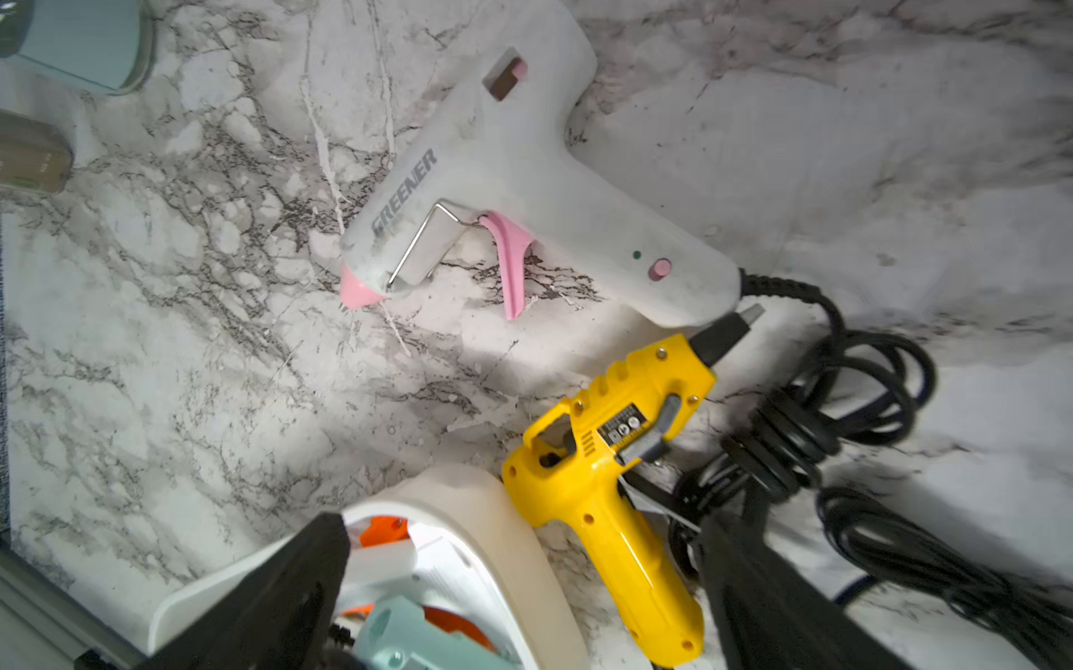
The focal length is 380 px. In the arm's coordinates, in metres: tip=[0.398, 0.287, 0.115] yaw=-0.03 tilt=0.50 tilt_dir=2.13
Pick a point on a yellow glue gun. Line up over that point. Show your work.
Yellow glue gun: pixel (604, 482)
Spot straight below the gripper: (573, 440)
Gap right in the picture ~ 0.014 m
Gap up in the picture ~ -0.017 m
Picture right, in the arm's axes = (cos(yaw), sin(yaw)) = (cos(-0.03), sin(-0.03)) = (1.000, -0.030)
Picture up, in the arm's axes = (-sin(yaw), cos(yaw)) = (0.030, 1.000)
Move = gap right * picture right + gap up * picture up = 0.014 * (1.000, -0.030) + (-0.017) * (0.030, 1.000) = (0.013, -0.017) m
New position = tip + move = (0.398, 0.287) + (0.013, -0.017) = (0.411, 0.270) m
Distance to move = sqrt(0.013**2 + (-0.017)**2) = 0.021 m
Lined up before moving (within 0.02 m)? 0.021 >= 0.02, so no
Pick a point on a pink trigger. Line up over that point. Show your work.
Pink trigger: pixel (511, 253)
Spot straight below the gripper: (573, 440)
Gap right in the picture ~ -0.033 m
Gap up in the picture ~ 0.078 m
Picture right, in the arm's axes = (cos(yaw), sin(yaw)) = (cos(-0.03), sin(-0.03)) = (1.000, -0.030)
Picture up, in the arm's axes = (-sin(yaw), cos(yaw)) = (0.030, 1.000)
Move = gap right * picture right + gap up * picture up = -0.033 * (1.000, -0.030) + 0.078 * (0.030, 1.000) = (-0.031, 0.079) m
New position = tip + move = (0.398, 0.287) + (-0.031, 0.079) = (0.367, 0.366) m
Distance to move = sqrt((-0.031)**2 + 0.079**2) = 0.085 m
Lined up before moving (within 0.02 m)? 0.085 >= 0.02, so no
